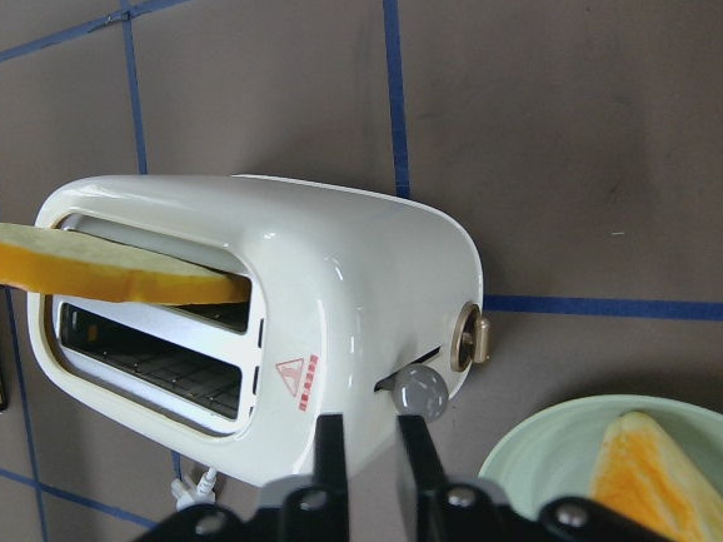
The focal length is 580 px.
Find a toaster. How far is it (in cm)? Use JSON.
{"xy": [365, 278], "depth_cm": 23.6}
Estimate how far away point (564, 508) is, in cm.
10.6
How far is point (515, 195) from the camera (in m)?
0.346
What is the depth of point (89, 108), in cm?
53.3
